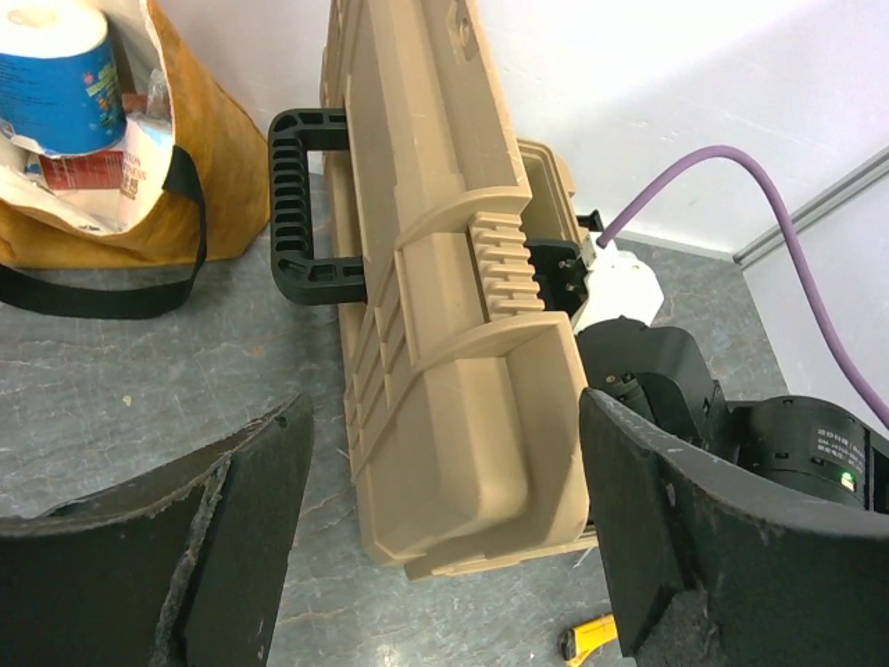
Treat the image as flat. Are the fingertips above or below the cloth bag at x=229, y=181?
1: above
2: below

2: below

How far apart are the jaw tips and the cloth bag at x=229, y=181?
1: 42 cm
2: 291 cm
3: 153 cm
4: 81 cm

1: 42 cm

